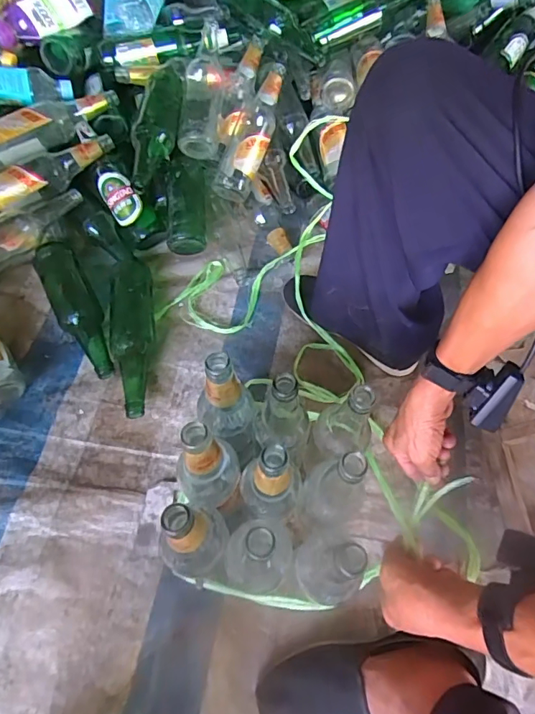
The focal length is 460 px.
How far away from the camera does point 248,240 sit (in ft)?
2.916

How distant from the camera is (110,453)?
2.309 ft

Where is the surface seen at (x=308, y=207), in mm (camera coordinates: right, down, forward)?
(83, -295, 873)

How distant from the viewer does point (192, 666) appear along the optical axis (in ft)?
1.946

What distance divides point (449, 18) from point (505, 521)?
3.000 feet

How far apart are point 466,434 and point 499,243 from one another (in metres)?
0.415

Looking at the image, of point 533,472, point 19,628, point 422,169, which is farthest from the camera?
point 533,472

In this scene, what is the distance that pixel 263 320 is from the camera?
0.802m

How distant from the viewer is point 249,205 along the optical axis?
2.917 feet

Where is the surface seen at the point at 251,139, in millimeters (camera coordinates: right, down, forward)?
(-25, -390, 796)

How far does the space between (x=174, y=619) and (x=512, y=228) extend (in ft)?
1.918

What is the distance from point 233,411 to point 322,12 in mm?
791

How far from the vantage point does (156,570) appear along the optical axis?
0.635 meters

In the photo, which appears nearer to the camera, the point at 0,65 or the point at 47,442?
the point at 47,442

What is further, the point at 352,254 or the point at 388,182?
the point at 352,254

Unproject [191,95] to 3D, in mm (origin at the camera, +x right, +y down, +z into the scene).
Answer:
(-135, -478, 814)

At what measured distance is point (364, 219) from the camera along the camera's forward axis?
20.37 inches

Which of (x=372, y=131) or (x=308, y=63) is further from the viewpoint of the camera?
(x=308, y=63)

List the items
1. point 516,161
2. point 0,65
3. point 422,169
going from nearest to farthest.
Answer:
point 516,161
point 422,169
point 0,65

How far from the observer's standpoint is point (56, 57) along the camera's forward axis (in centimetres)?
84.6

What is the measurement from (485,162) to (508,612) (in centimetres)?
35.4

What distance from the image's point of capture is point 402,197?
41.8cm

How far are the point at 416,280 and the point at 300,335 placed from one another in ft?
1.005
